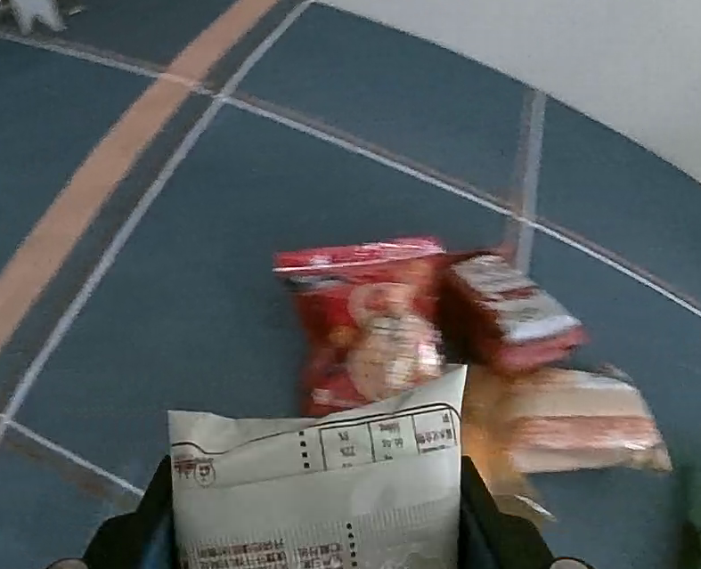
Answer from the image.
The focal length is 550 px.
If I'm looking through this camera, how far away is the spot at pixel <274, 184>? about 28.9 centimetres
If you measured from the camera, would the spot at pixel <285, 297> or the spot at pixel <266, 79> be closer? the spot at pixel <285, 297>
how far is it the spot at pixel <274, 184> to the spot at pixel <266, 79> about 9.3 centimetres
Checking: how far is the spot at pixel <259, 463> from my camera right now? about 9.4 centimetres
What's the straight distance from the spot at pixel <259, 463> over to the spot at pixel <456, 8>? about 39.4 centimetres
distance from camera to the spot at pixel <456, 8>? about 38.3 centimetres
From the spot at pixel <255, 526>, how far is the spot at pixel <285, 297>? about 16.8 centimetres
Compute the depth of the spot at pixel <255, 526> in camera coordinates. about 9.1 centimetres
